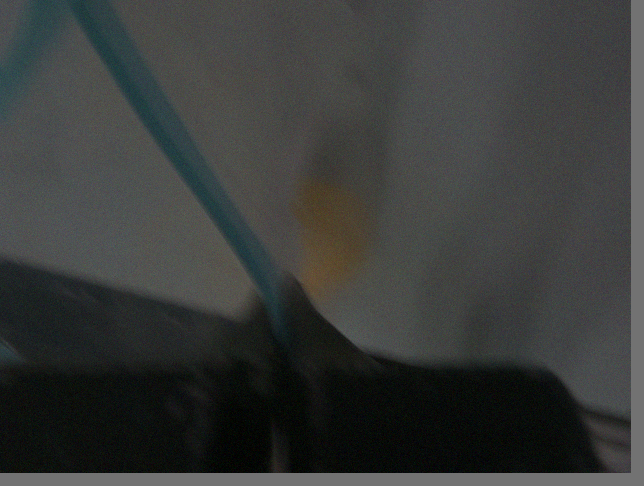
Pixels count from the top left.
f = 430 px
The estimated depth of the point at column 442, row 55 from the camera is 31.9cm.
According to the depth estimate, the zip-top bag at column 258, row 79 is 32.1cm from the camera.
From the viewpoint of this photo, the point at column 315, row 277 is 35.8cm away.
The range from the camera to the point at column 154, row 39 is 31.7cm.
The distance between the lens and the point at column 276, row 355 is 8.4cm.
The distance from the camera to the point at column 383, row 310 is 37.6cm.
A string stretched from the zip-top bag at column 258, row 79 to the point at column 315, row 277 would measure 16.5cm.
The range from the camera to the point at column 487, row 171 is 33.8cm.
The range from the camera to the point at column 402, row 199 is 34.9cm.
